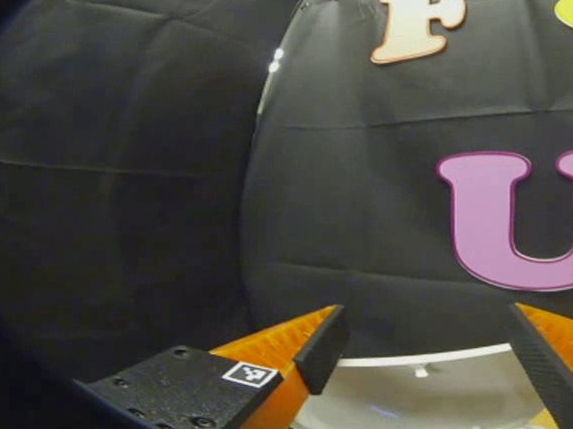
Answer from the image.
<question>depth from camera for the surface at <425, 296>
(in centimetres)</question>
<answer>49.9</answer>
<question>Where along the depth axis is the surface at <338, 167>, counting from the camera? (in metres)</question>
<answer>0.606</answer>
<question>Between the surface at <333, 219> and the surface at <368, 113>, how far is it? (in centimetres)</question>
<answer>24.2</answer>
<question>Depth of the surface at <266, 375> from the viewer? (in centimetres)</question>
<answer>8.5</answer>
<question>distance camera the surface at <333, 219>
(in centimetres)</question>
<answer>61.0</answer>
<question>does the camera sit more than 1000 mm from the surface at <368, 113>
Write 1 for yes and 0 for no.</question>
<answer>0</answer>
